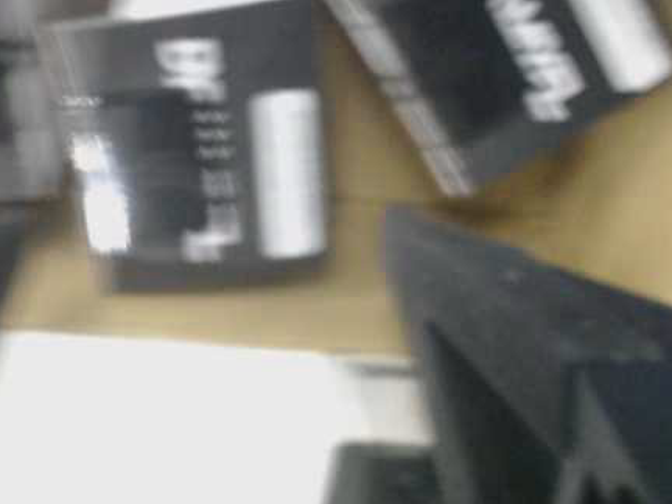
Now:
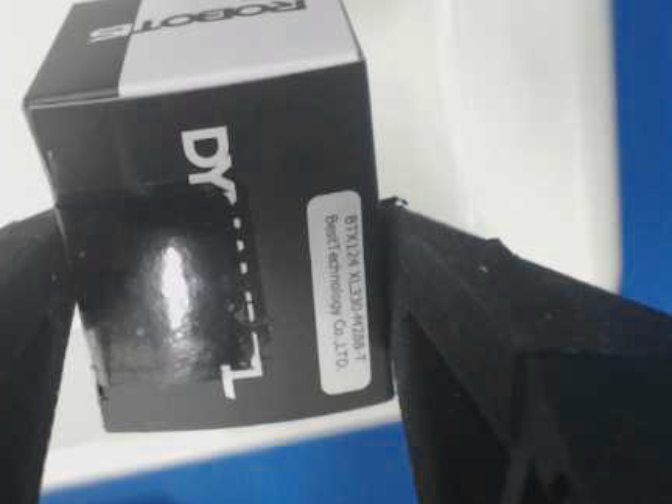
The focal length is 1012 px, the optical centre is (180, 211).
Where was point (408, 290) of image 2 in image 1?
on the gripper
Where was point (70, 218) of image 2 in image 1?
moved
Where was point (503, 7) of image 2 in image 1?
out of view
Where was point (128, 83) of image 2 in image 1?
moved
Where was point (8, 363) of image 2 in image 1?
on the gripper
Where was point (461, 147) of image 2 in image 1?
out of view
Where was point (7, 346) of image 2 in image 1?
on the gripper
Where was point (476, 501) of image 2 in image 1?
on the gripper
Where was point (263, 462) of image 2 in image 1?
out of view
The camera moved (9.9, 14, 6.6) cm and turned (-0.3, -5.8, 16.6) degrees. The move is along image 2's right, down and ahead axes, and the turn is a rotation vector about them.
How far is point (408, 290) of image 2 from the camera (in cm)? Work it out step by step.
In image 1: it moves with the camera, so can't triangulate
Depth: about 12.8 cm
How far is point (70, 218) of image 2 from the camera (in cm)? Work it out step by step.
In image 1: it moved, so can't triangulate
Depth: about 13.3 cm
